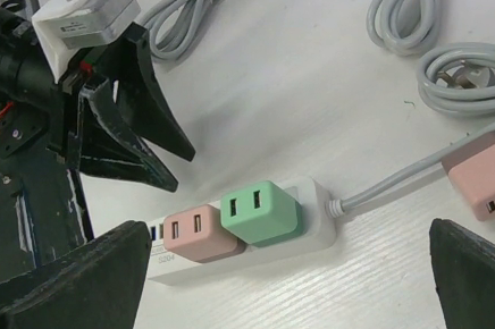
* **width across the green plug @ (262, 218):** 5.3 cm
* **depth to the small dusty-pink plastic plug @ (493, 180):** 30.6 cm
